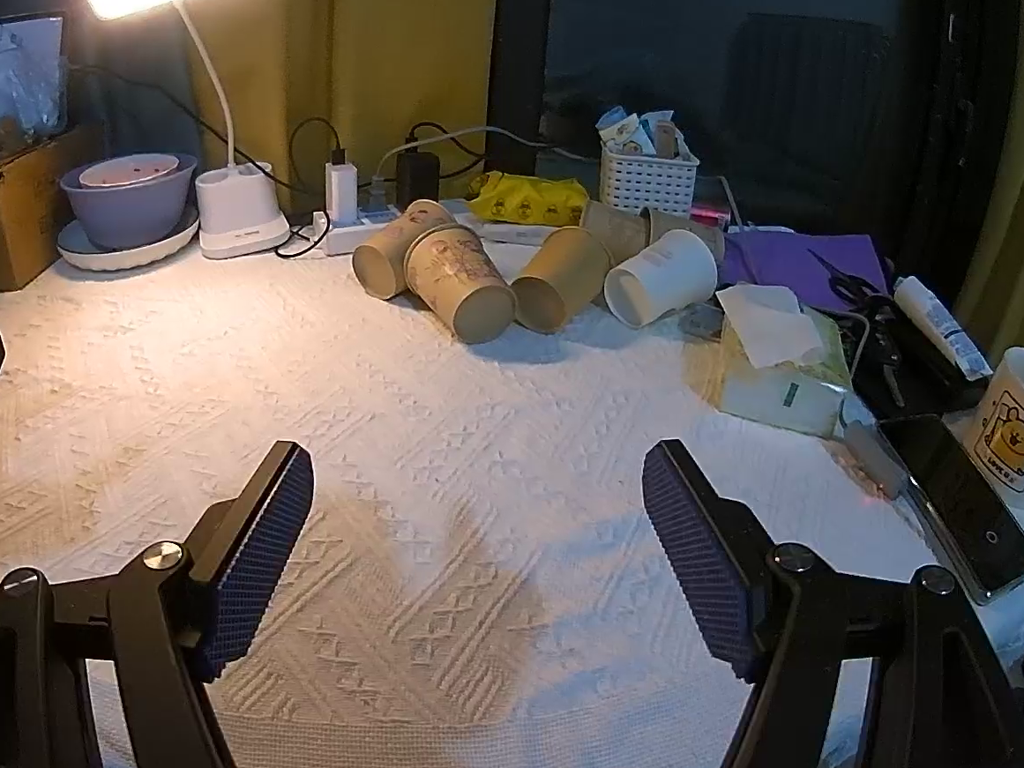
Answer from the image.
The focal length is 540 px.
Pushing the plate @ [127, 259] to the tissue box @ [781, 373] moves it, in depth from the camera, closer
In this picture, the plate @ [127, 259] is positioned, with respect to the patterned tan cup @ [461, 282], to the left.
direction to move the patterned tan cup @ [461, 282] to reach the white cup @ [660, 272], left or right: right
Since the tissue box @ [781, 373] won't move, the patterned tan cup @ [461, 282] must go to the right in the image to meet it.
